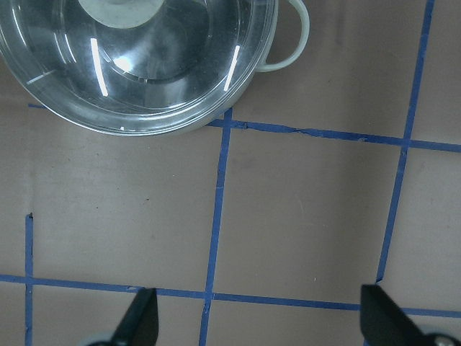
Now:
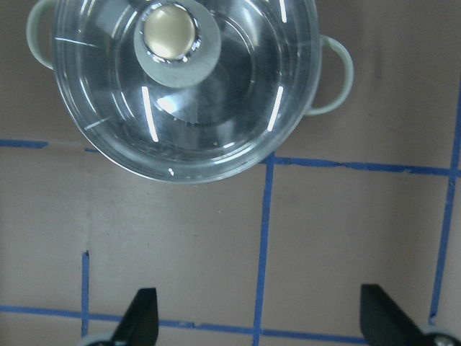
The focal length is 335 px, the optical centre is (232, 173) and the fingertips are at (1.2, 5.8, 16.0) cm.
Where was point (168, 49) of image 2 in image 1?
out of view
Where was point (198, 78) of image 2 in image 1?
[142, 19]
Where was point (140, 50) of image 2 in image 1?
out of view
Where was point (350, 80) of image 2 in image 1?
[305, 36]
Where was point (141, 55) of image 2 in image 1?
out of view
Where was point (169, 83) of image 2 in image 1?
[110, 23]
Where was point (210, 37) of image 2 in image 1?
out of view
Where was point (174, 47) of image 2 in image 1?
out of view
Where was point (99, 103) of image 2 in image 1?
[37, 46]
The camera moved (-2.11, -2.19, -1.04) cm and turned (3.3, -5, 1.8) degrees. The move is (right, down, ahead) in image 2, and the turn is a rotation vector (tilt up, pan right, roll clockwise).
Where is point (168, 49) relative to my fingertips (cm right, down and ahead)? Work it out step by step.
Match in image 1: out of view, so can't triangulate
Estimated depth ≈ 24.2 cm
Right of the camera = (x - centre x) · depth / focal length = (168 - 232) · 24.2 / 335 = -4.6 cm
Down from the camera = (y - centre y) · depth / focal length = (49 - 173) · 24.2 / 335 = -9.0 cm
From the fingertips = (right, down, depth) - fingertips = (-4.6, -9.0, 24.2) - (1.2, 5.8, 16.0) = (-5.8, -14.8, 8.2) cm
Between the fingers? no
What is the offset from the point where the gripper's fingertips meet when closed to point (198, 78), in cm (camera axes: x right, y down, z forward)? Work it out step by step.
Match in image 1: (142, 19)
Lens distortion: small
With the camera's turn undone = (142, 19) rotated by (-3.3, 5, -1.8) degrees = (170, 47)
Parallax in y = 47 - 78 = -31 px
Pixels from centre = 47 - 173 = -126 px
Depth = (focal length · move down - pixels from centre · move ahead) / parallax = (335 · (-2.19) - (-126) · (-1.04)) / (-31) = (-733.65 - 131.04) / (-31) = -864.69 / (-31) = 27.9 cm
Right of the camera = (x - centre x) · depth / focal length = (198 - 232) · 27.9 / 335 = -2.8 cm
Down from the camera = (y - centre y) · depth / focal length = (78 - 173) · 27.9 / 335 = -7.9 cm
From the fingertips = (right, down, depth) - fingertips = (-2.8, -7.9, 27.9) - (1.2, 5.8, 16.0) = (-4.0, -13.7, 11.9) cm
Between the fingers? no
